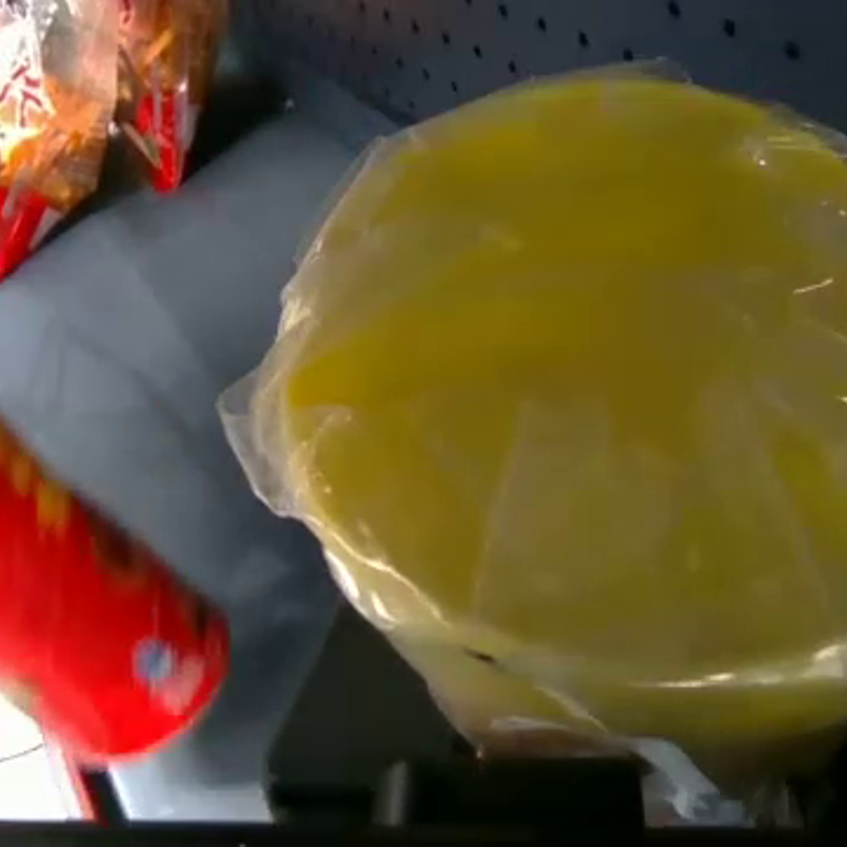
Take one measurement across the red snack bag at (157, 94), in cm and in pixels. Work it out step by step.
Physical size ≈ 5.8 cm
Edges: (119, 93), (206, 97)
Size in pixels = √((206 − 119)² + (97 − 93)²) = 87 px
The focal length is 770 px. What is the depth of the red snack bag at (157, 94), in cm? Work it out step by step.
Depth = focal length × physical size / size in pixels = 770 × 5.8 / 87 = 51.3 cm
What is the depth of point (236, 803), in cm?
28.6
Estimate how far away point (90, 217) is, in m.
0.54
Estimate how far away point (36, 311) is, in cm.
48.1
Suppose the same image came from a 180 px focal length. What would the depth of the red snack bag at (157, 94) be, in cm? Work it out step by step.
Depth = focal length × physical size / size in pixels = 180 × 5.8 / 87 = 12.0 cm
